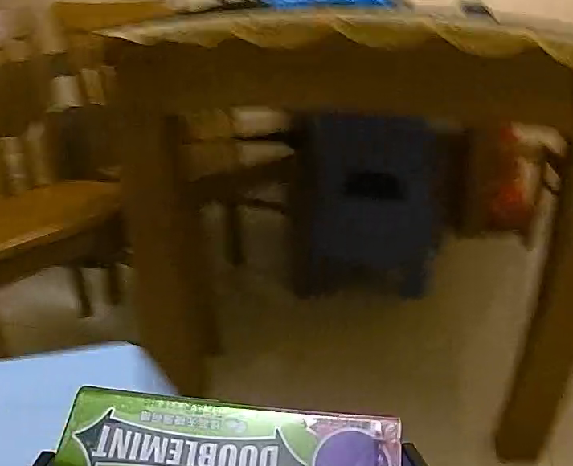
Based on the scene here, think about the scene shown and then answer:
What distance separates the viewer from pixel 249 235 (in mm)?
1925

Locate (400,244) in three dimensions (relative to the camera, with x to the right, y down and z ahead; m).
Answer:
(0.329, 0.027, 1.405)

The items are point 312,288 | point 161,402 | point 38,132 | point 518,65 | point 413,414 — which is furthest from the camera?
point 312,288

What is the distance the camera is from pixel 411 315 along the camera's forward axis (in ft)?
4.50

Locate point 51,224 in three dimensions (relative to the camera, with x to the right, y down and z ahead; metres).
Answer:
(-0.424, -0.027, 0.829)

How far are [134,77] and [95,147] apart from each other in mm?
598

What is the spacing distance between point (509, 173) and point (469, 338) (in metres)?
0.99

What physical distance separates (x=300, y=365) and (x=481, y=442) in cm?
46.9

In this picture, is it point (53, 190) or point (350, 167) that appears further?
point (350, 167)

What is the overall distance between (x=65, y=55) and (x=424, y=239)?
1.13 m

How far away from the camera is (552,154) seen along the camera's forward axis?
158.4cm

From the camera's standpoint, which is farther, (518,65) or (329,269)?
(329,269)

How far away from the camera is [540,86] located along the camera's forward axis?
608 mm

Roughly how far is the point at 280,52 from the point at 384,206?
0.77m

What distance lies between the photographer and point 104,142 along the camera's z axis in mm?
1282

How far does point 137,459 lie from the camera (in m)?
0.10

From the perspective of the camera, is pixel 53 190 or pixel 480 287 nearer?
pixel 53 190

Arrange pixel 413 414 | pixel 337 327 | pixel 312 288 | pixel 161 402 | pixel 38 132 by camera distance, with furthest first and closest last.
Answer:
1. pixel 312 288
2. pixel 337 327
3. pixel 38 132
4. pixel 413 414
5. pixel 161 402

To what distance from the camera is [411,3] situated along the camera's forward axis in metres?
1.95

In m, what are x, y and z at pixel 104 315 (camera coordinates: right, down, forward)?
(-0.528, 0.231, 1.352)

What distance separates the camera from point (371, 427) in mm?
107

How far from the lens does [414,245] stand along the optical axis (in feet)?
4.60

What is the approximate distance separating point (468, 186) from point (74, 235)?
1513mm
